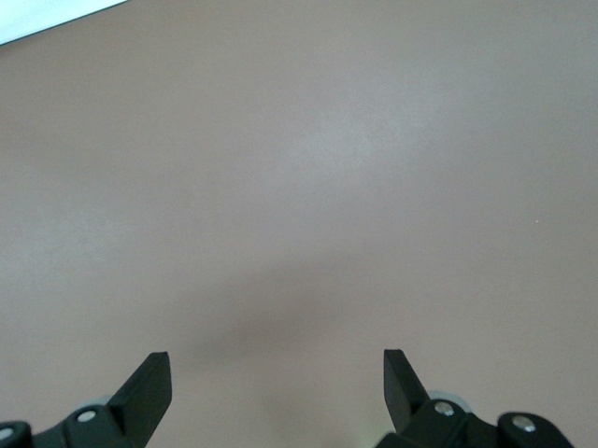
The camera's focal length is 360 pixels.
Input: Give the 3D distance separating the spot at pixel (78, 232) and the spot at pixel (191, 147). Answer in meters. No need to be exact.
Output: Looks like 0.27 m.
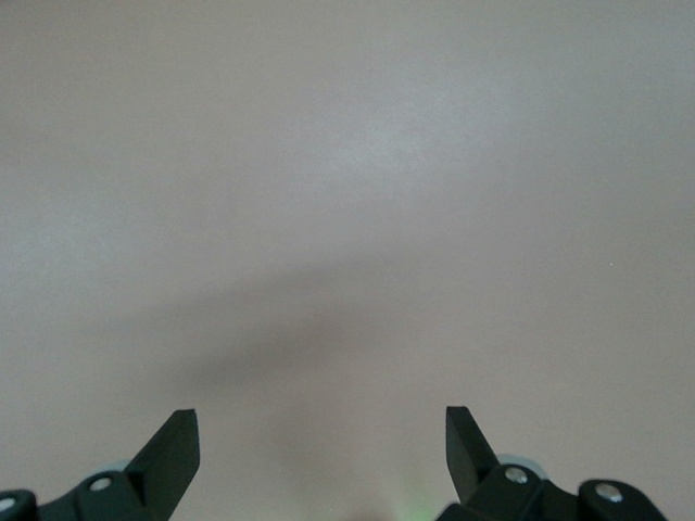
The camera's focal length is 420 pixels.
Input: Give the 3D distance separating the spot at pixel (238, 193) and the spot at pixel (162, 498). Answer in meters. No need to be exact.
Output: Looks like 0.54 m.
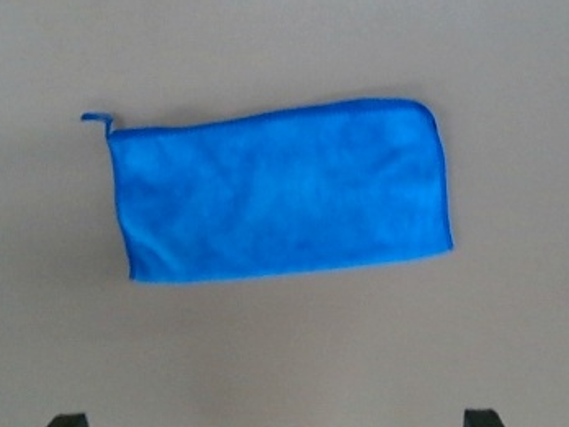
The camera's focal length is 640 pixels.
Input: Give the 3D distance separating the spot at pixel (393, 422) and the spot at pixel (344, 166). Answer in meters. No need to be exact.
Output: Looks like 0.27 m.
